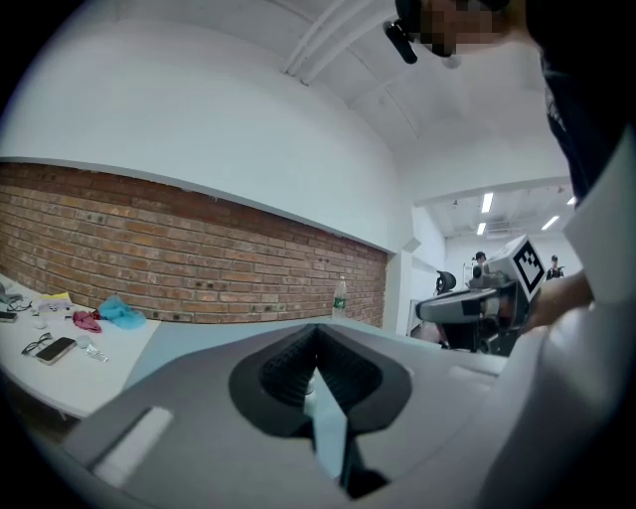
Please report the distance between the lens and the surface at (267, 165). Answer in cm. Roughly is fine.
71 cm
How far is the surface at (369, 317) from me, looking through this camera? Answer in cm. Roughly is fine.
148 cm
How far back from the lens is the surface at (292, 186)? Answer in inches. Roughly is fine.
32 in
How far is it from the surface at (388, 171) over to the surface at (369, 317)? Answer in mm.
1796 mm
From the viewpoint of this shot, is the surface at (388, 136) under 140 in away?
Yes
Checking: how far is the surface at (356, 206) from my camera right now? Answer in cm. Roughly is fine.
118 cm
